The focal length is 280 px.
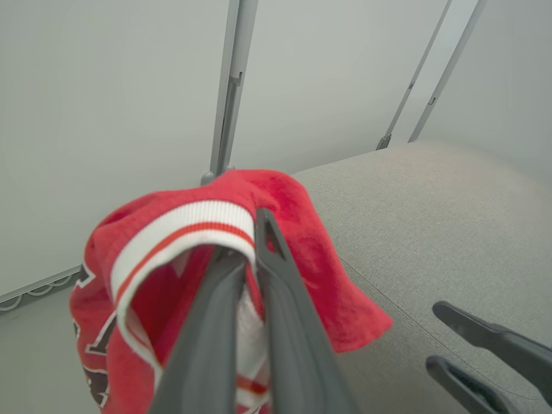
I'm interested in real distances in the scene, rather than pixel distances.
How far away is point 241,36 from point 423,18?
92.8cm

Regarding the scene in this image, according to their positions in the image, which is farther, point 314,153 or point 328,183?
point 314,153

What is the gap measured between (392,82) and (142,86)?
1107 millimetres

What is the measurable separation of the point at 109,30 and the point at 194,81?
0.620 feet

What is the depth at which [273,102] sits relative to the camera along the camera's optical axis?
795 millimetres

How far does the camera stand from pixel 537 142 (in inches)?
41.87

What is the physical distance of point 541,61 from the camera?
1000mm

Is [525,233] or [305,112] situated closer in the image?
[525,233]

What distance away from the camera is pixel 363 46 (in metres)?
0.942

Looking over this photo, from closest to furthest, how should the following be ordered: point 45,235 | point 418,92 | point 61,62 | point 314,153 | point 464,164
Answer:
point 61,62, point 45,235, point 464,164, point 314,153, point 418,92

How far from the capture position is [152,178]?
2.093 feet

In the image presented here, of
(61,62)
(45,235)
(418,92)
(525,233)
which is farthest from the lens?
(418,92)

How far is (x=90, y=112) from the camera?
0.466 meters

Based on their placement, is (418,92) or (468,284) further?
(418,92)

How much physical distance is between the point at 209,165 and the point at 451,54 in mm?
1196

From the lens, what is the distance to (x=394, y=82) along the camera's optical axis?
125.2 centimetres

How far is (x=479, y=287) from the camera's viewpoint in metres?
0.431

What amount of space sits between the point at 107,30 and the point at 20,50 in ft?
0.420

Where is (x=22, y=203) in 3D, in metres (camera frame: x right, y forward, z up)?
(-0.455, 0.462, 0.006)

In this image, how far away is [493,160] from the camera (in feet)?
3.350

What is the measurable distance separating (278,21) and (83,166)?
1.776ft

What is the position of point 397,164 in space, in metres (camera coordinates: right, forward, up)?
(0.319, 0.757, 0.114)

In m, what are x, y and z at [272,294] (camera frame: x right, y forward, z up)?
(-0.001, 0.071, -0.022)
